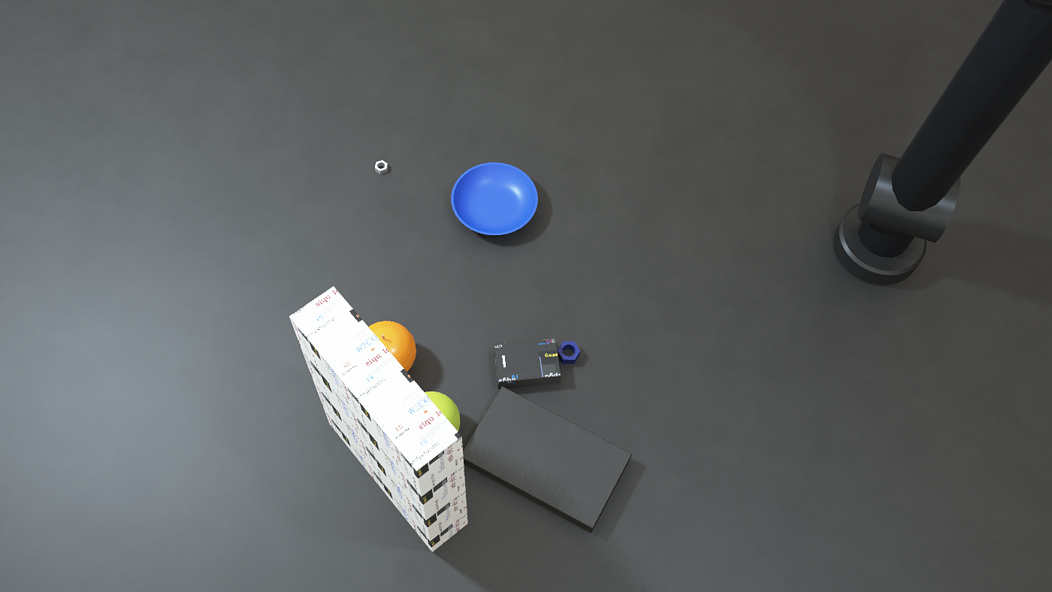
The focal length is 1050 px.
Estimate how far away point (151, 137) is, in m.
1.48
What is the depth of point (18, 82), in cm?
152.2
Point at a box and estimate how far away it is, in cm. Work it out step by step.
Position in the image: (546, 458)
Opposite edges: (479, 423), (611, 493)
Apparent size = √((611 − 479)² + (493 − 423)²) = 149 px
Physical size ≈ 17.9 cm
Depth = focal length × physical size ÷ apparent size = 1050 × 17.9 ÷ 149 = 126.1 cm
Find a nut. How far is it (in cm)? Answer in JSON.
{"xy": [568, 346], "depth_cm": 134.2}
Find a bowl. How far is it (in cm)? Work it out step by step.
Position in the image: (494, 198)
Opposite edges: (451, 198), (537, 198)
Apparent size = 537 − 451 = 86 px
Physical size ≈ 11.8 cm
Depth = focal length × physical size ÷ apparent size = 1050 × 11.8 ÷ 86 = 144.1 cm
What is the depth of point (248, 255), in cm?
139.8
